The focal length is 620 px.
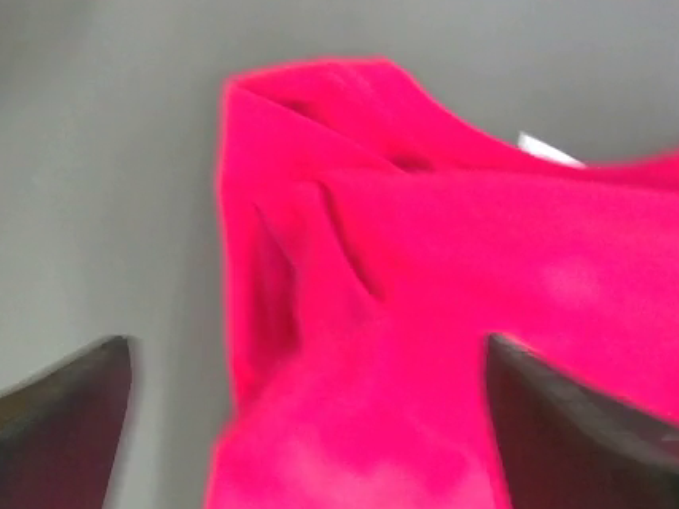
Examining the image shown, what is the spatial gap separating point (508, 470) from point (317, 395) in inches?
3.73

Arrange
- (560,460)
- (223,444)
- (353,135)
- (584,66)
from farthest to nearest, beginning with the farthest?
1. (584,66)
2. (353,135)
3. (223,444)
4. (560,460)

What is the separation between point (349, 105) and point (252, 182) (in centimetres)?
5.0

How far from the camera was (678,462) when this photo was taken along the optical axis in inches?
2.98

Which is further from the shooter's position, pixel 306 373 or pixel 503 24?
pixel 503 24

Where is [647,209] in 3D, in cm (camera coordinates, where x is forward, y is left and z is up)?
(23.3, -11.2, 1.6)

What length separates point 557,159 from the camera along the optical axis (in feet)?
0.855

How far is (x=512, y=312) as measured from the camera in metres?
0.228

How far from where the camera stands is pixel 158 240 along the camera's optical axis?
0.751 ft

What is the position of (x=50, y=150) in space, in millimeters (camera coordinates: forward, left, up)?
(221, 106, 38)

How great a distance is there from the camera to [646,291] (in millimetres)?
236

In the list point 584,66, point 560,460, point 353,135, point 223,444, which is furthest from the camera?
point 584,66

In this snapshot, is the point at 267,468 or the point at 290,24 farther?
the point at 290,24

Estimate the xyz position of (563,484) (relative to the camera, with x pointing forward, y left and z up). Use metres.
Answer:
(0.101, -0.036, -0.037)

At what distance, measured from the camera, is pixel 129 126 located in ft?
0.743

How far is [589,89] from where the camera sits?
0.865 ft

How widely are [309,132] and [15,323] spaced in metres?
0.128

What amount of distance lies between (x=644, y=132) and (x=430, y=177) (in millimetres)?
111

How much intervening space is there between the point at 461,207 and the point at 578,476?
0.439 feet

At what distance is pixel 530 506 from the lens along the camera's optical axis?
0.115 metres

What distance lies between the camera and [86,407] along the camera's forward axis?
11.3 cm

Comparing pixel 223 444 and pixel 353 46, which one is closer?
pixel 223 444

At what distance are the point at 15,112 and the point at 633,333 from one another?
24.3cm
